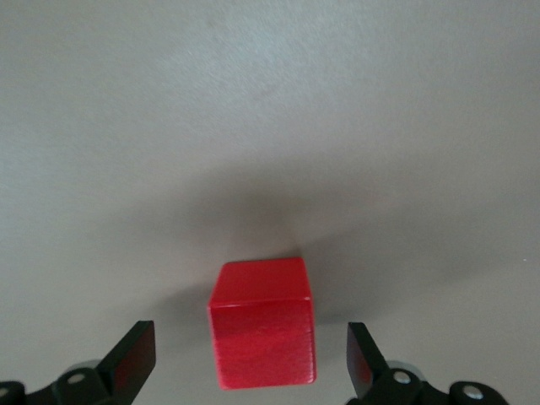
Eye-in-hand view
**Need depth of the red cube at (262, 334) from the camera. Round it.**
~14 centimeters.

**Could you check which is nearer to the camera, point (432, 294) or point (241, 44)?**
Point (241, 44).

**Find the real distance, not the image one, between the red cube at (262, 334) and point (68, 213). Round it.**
~12 centimeters.

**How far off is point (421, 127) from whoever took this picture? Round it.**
~16 centimeters.

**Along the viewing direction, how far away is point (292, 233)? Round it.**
~18 centimeters.

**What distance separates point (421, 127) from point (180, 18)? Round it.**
~13 centimeters.

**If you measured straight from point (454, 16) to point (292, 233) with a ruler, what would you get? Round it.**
~13 centimeters.

